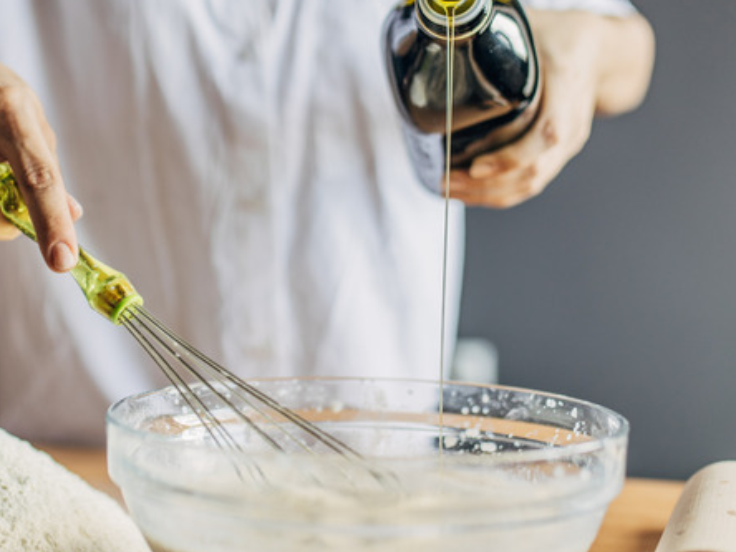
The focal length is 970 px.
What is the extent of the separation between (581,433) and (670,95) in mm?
1379

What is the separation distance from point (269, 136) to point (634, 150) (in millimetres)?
956

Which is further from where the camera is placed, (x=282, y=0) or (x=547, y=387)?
(x=547, y=387)

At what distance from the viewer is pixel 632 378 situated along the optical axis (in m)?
1.76

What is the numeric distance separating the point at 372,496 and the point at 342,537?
0.02 metres

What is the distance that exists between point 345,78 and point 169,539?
68cm

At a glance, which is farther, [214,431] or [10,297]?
[10,297]

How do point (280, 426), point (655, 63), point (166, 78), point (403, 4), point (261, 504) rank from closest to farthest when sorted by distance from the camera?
point (261, 504) < point (280, 426) < point (403, 4) < point (166, 78) < point (655, 63)

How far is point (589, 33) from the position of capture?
86 centimetres

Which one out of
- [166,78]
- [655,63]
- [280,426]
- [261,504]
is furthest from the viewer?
[655,63]

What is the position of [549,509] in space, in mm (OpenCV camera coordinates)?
(68, 88, 376)

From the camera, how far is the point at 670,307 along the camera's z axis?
1.76m

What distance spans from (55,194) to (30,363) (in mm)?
544

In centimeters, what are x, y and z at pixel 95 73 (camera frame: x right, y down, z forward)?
(-28, -21, 98)

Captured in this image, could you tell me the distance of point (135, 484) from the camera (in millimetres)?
391

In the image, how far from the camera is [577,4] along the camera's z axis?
104cm

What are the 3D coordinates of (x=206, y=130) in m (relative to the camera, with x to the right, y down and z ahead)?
(-0.16, -0.15, 0.98)

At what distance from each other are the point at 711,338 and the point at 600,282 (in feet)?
0.71

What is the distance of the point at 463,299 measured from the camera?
1.76 m

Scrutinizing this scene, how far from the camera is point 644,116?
1.74 meters

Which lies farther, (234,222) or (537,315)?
(537,315)

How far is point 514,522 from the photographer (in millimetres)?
366

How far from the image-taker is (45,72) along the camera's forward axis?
996 mm
